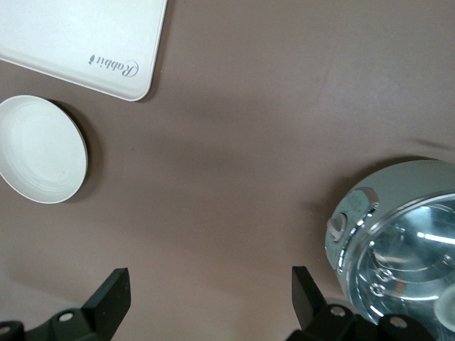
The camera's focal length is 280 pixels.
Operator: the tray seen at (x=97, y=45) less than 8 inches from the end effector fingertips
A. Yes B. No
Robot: B
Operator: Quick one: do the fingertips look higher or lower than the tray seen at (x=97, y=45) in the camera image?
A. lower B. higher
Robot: A
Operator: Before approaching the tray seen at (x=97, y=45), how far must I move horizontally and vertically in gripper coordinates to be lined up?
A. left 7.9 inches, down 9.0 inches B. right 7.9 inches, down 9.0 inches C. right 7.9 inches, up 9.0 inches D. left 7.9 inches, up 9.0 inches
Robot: D
